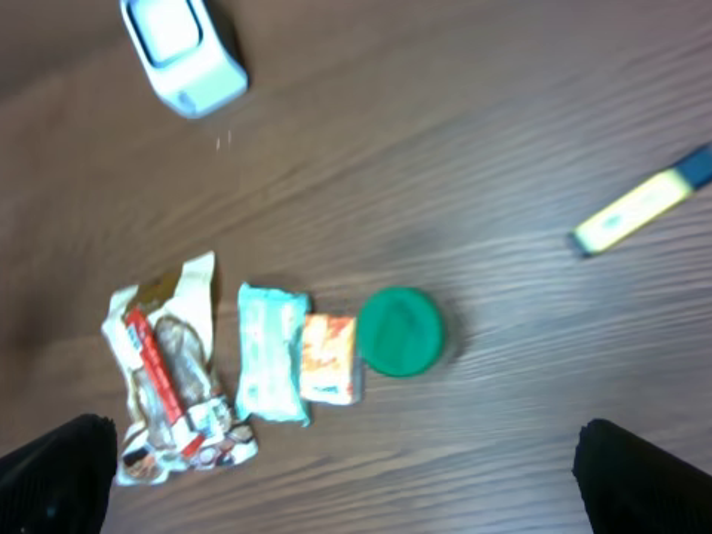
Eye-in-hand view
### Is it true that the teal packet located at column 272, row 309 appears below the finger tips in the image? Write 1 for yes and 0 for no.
0

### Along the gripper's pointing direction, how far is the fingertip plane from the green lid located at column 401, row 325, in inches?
Around 8.8 in

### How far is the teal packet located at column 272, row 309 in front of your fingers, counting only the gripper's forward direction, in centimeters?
Around 31.6 cm

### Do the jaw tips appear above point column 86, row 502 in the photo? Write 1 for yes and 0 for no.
1

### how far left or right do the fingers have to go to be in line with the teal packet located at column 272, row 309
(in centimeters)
Left: 7.3 cm

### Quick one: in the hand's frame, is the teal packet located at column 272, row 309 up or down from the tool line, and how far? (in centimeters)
Down: 15.1 cm

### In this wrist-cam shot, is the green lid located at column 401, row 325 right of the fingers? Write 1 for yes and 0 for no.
1

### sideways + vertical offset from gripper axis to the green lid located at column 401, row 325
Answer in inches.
Right: 1.4 in / down: 4.4 in

